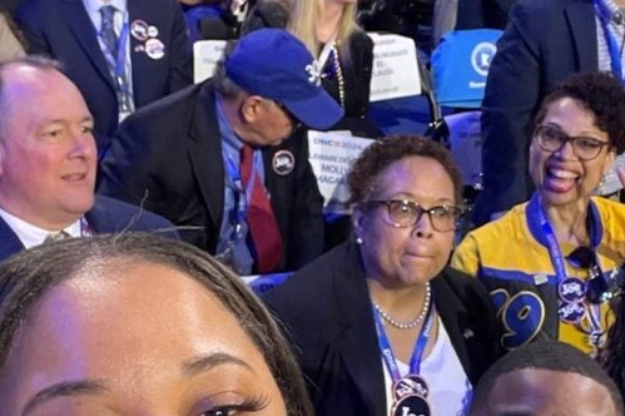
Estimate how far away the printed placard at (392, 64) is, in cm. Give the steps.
Opposite edges: (392, 34), (392, 100)
Actual span ~ 26.7 cm
Span in the image = 100 - 34 = 66 px
Focal length ~ 1200 px
Depth = focal length * actual span / span in the image = 1200 * 26.7 / 66 = 485.5 cm
